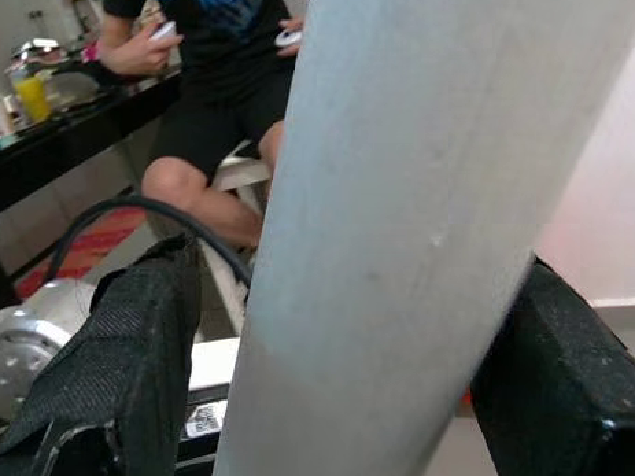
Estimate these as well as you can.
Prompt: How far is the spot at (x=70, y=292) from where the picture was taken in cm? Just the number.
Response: 28.6

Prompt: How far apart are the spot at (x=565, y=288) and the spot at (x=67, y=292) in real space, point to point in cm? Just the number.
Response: 26.5

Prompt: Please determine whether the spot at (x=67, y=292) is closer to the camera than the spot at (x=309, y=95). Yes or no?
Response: No

